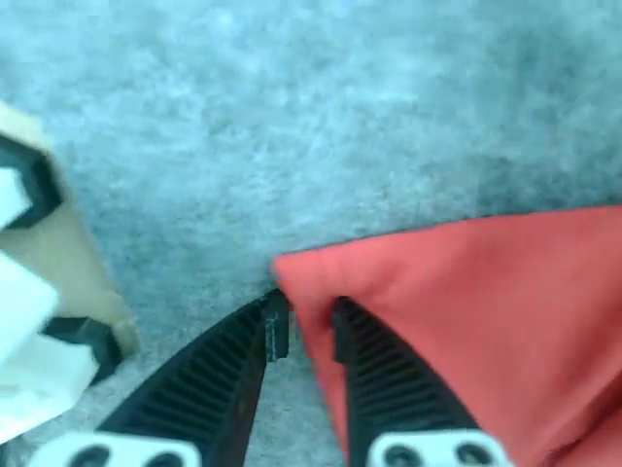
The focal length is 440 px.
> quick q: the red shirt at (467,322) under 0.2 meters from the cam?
Yes.
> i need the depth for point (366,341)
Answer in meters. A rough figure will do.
Roughly 0.11 meters.
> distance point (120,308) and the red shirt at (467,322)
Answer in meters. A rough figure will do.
Straight line: 0.12 meters.
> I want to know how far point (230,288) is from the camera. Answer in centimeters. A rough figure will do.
It's about 15 centimeters away.
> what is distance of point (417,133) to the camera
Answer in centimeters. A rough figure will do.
Looks like 13 centimeters.
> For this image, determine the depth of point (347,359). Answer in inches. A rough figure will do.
Looks like 4 inches.
